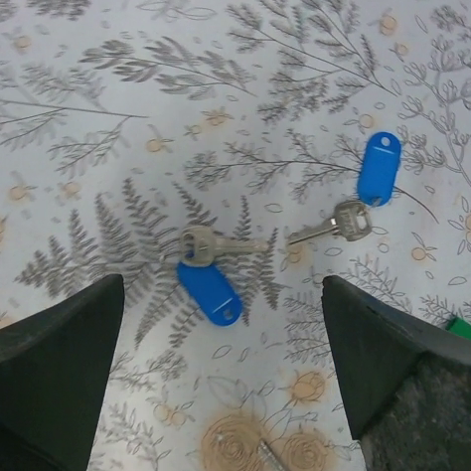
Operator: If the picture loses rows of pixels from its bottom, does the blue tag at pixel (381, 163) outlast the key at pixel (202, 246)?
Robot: yes
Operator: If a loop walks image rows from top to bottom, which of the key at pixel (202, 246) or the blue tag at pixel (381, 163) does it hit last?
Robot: the key
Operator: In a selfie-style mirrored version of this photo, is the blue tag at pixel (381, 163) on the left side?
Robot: yes
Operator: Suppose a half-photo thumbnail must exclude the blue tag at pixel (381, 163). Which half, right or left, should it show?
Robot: left
